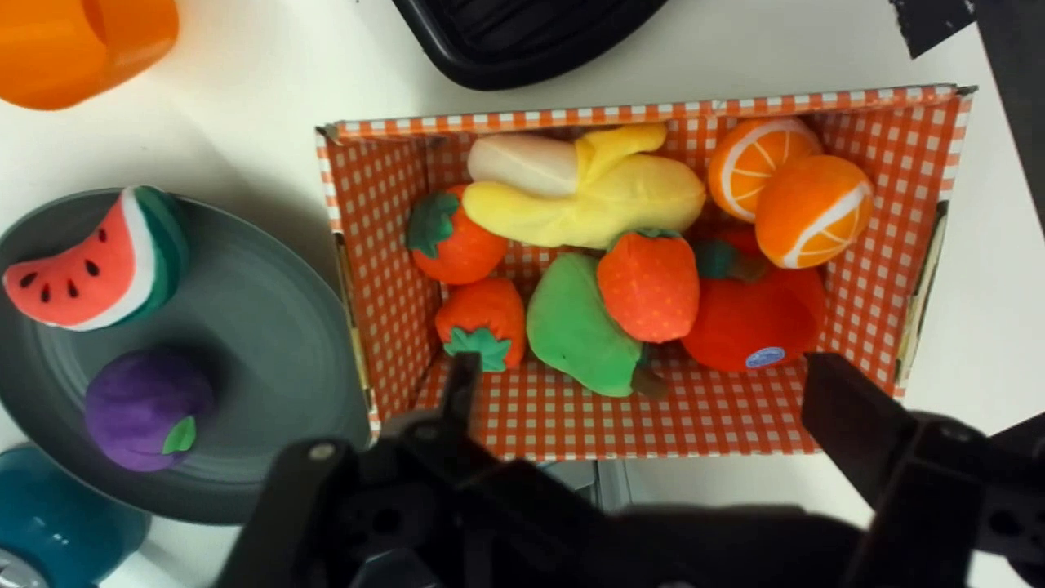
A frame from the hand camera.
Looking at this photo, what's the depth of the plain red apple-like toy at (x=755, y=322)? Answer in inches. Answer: approx. 12in
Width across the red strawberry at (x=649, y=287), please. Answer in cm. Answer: approx. 5cm
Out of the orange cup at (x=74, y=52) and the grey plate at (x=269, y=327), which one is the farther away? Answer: the grey plate
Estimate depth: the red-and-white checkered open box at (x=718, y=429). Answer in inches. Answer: approx. 13in
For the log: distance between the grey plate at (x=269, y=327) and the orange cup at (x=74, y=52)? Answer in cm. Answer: approx. 18cm
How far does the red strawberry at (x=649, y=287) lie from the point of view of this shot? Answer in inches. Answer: approx. 11in
